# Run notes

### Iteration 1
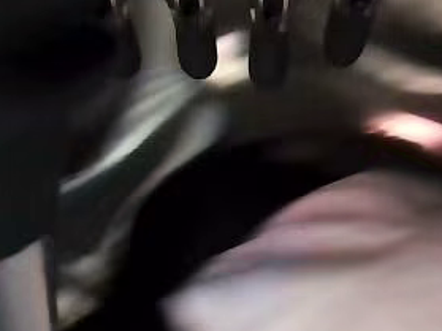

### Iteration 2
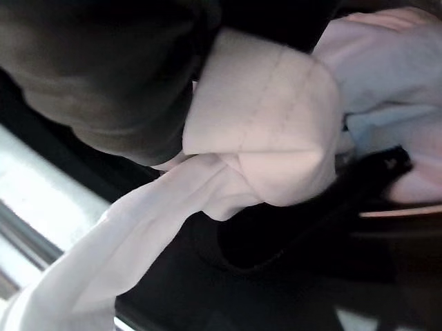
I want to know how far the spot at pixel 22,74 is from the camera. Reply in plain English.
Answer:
The range from the camera to the spot at pixel 22,74 is 51 mm.
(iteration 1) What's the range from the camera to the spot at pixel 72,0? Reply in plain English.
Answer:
From where the picture was taken, the spot at pixel 72,0 is about 51 mm away.
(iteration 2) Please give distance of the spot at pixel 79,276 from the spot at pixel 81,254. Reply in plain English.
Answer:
The spot at pixel 79,276 and the spot at pixel 81,254 sit about 9 mm from each other.
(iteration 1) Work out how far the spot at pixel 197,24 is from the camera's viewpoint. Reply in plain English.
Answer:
The z-distance from the camera to the spot at pixel 197,24 is 147 mm.
